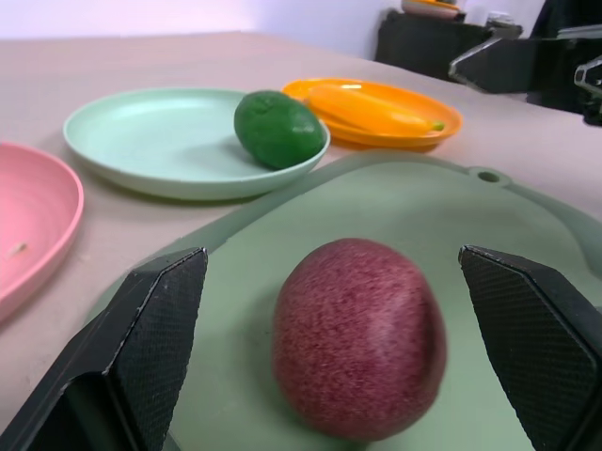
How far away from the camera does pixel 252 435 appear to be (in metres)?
0.119

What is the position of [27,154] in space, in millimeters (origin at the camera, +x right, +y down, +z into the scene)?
(-156, -42, 209)

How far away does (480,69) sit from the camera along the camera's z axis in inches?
7.56

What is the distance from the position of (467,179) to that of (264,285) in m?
0.207

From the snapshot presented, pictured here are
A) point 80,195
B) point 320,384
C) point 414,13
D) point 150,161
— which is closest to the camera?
point 320,384

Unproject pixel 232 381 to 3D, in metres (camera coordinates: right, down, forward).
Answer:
(-0.025, 0.056, 0.134)

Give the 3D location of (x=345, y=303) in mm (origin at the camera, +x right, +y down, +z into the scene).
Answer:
(13, 21, 105)

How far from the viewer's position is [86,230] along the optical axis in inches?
7.87

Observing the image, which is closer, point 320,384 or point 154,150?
point 320,384

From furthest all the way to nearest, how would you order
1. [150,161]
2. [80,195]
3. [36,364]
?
[150,161] → [80,195] → [36,364]

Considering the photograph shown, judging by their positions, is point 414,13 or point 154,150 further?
point 414,13

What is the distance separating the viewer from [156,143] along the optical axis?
0.969ft

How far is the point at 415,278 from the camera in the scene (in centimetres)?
11.4

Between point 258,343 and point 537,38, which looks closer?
point 258,343

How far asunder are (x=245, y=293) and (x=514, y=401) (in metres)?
0.117

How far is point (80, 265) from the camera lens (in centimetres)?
17.8

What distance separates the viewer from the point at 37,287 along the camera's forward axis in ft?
0.493

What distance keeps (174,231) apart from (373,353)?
0.145 meters

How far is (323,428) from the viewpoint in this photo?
107mm

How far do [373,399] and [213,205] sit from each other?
16.8cm

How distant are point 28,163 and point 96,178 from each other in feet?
0.130

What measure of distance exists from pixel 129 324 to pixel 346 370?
0.193 feet

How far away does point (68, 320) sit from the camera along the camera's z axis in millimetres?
151
